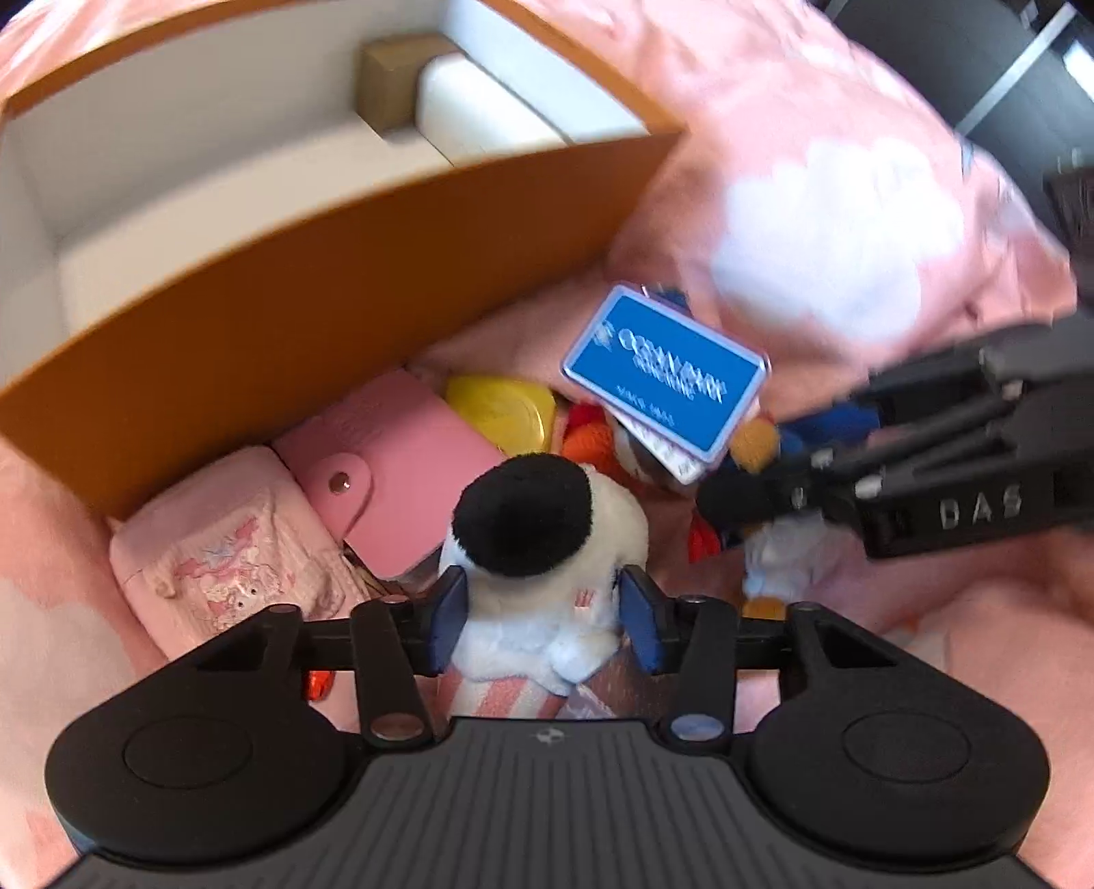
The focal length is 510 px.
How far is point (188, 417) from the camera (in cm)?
14.4
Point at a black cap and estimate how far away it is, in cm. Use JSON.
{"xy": [541, 548], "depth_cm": 13.4}
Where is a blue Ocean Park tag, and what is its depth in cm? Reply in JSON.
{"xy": [664, 370], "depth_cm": 16.0}
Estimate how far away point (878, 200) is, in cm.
20.9
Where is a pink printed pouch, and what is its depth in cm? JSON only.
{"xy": [233, 554], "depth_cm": 16.4}
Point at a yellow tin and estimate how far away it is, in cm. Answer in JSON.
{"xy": [503, 407], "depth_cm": 23.4}
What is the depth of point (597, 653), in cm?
13.3
